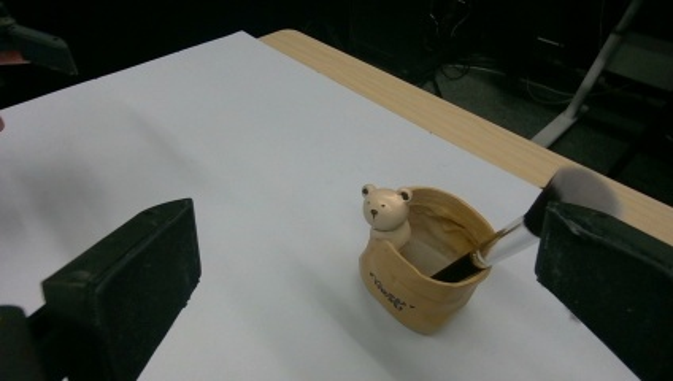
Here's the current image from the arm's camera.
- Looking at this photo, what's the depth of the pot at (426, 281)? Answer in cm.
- 20 centimeters.
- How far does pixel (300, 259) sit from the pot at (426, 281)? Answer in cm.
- 12 centimeters.
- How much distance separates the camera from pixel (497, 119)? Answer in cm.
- 152 centimeters.
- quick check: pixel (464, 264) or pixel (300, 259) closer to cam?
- Pixel (464, 264).
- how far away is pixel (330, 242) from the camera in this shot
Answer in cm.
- 30 centimeters.
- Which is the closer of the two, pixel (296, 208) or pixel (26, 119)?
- Pixel (296, 208).
